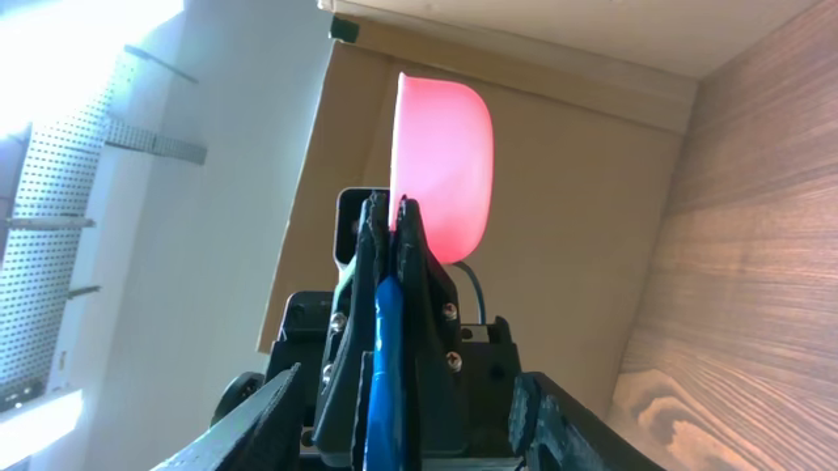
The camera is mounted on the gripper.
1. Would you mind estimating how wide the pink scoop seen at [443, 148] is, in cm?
3.3 centimeters.
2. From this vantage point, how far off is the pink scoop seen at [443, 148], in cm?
13.6 centimeters.
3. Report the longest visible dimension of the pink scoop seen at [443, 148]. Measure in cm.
6.2 centimeters.
